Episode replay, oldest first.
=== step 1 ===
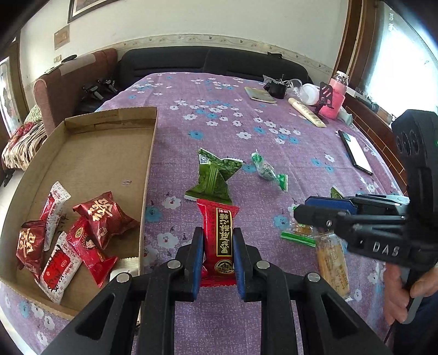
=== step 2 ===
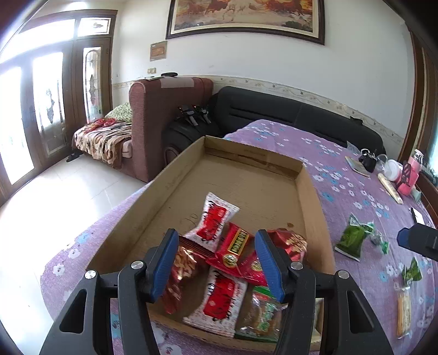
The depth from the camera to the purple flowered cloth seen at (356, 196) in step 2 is 29 centimeters.
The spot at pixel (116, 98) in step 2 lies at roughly 236 centimeters from the camera.
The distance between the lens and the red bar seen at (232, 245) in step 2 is 15 centimeters.
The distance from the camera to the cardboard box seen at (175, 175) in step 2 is 24 centimeters.
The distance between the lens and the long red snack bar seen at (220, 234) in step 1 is 11 centimeters.
